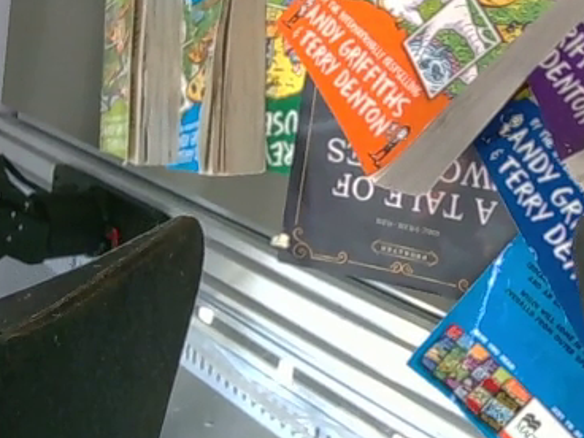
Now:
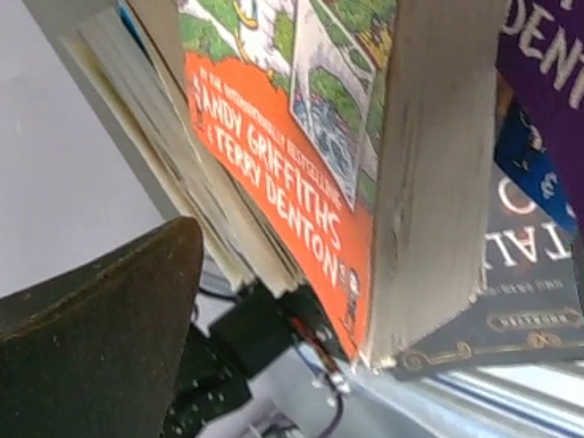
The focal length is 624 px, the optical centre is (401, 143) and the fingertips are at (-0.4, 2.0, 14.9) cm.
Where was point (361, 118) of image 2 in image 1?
[473, 57]
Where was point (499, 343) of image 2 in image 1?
[369, 261]
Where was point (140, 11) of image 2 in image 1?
out of view
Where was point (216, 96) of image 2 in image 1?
[327, 14]
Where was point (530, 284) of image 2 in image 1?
[419, 228]
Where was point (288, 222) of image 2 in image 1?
[346, 99]
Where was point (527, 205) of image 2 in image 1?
[453, 177]
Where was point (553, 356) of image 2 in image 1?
[396, 280]
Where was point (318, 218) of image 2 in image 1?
[386, 99]
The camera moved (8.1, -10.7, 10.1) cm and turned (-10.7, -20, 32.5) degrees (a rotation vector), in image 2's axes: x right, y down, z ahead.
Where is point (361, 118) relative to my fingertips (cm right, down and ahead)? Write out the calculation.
Same point in image 1: (473, 57)
Lens distortion: small
Without the rotation = (473, 57) rotated by (10.7, 20, -32.5) degrees = (605, -171)
Parallax in y = -171 - 118 = -289 px
Pixels from centre = -171 - 143 = -314 px
Depth = (focal length × move down - pixels from centre × move ahead) / parallax = (624 × (-10.7) - (-314) × 10.1) / (-289) = (-6676.8 - (-3171.4)) / (-289) = -3505.4 / (-289) = 12.1 cm
Right of the camera = (x - centre x) × depth / focal length = (361 - 401) × 12.1 / 624 = -0.8 cm
Down from the camera = (y - centre y) × depth / focal length = (118 - 143) × 12.1 / 624 = -0.5 cm
From the fingertips = (right, down, depth) - fingertips = (-0.8, -0.5, 12.1) - (-0.4, 2.0, 14.9) = (-0.4, -2.5, -2.8) cm
Between the fingers? no
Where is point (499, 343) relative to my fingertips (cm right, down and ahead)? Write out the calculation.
Same point in image 1: (369, 261)
Lens distortion: small
Without the rotation = (369, 261) rotated by (10.7, 20, -32.5) degrees = (619, 87)
Parallax in y = 87 - 343 = -256 px
Pixels from centre = 87 - 143 = -56 px
Depth = (focal length × move down - pixels from centre × move ahead) / parallax = (624 × (-10.7) - (-56) × 10.1) / (-256) = (-6676.8 - (-565.6)) / (-256) = -6111.2 / (-256) = 23.9 cm
Right of the camera = (x - centre x) × depth / focal length = (499 - 401) × 23.9 / 624 = 3.8 cm
Down from the camera = (y - centre y) × depth / focal length = (343 - 143) × 23.9 / 624 = 7.7 cm
From the fingertips = (right, down, depth) - fingertips = (3.8, 7.7, 23.9) - (-0.4, 2.0, 14.9) = (4.2, 5.7, 9.0) cm
Between the fingers? no
